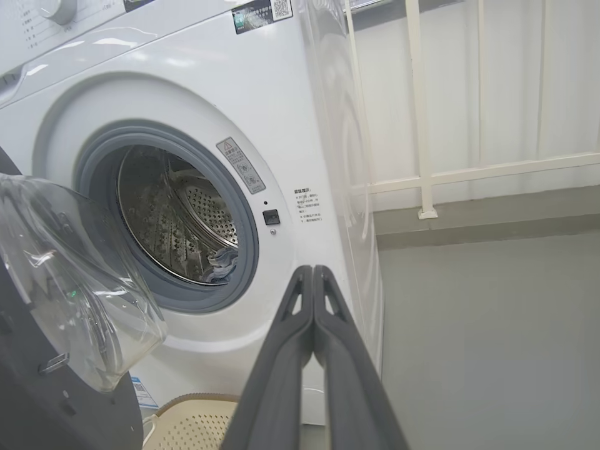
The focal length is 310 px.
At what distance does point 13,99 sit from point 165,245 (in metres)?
0.363

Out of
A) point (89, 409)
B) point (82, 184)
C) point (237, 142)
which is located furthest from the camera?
point (82, 184)

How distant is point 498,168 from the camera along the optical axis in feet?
3.794

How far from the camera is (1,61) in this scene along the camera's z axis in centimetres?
46.1

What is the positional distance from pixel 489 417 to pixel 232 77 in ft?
2.290

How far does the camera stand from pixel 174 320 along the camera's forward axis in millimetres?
584

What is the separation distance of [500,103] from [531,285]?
66.1 cm

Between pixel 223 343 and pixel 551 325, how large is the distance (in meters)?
0.763

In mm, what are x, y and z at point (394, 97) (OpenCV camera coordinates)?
(357, -485, 1194)

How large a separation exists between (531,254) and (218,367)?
3.418 ft

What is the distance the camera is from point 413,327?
0.811 m

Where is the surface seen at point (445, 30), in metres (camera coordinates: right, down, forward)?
(0.500, -0.668, 1.081)

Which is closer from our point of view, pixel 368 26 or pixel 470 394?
pixel 470 394

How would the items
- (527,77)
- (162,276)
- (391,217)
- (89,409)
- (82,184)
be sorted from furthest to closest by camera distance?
(391,217) > (527,77) > (162,276) > (82,184) > (89,409)

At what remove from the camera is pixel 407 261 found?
3.779ft

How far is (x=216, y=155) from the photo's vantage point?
429 millimetres

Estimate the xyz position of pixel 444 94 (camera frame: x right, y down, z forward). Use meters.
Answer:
(0.530, -0.479, 1.149)

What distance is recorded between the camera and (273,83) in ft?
1.168

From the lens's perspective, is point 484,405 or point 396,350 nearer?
point 484,405

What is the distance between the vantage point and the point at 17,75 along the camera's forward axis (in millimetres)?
459

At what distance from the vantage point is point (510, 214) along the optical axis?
112.8 cm

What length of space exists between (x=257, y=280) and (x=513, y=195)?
4.074 feet

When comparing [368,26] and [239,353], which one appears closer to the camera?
[239,353]
